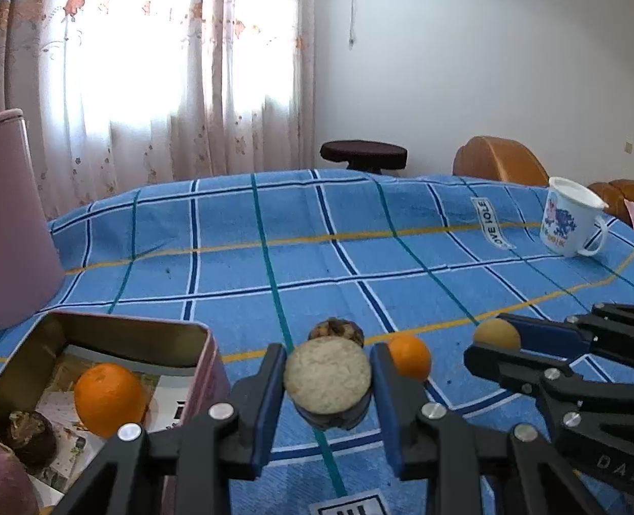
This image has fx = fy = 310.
What's the depth to the pale cut-faced round fruit seen at (328, 376)? Use a full sentence.

The camera is separated from the pale cut-faced round fruit seen at (328, 376) by 105 millimetres.

What's the depth to the surface at (515, 402)? Use a full sentence.

The camera is separated from the surface at (515, 402) by 162 millimetres.

What's the depth to the open rectangular metal tin seen at (83, 328)? Use a full sentence.

The camera is separated from the open rectangular metal tin seen at (83, 328) by 175 millimetres.

What's the depth to the surface at (182, 454)? Use a full sentence.

The camera is separated from the surface at (182, 454) by 58 millimetres.

What's the depth to the surface at (71, 270)? Use a full sentence.

The camera is separated from the surface at (71, 270) by 298 millimetres.

What's the depth to the surface at (575, 177)? Use a full sentence.

The camera is separated from the surface at (575, 177) by 1895 millimetres.

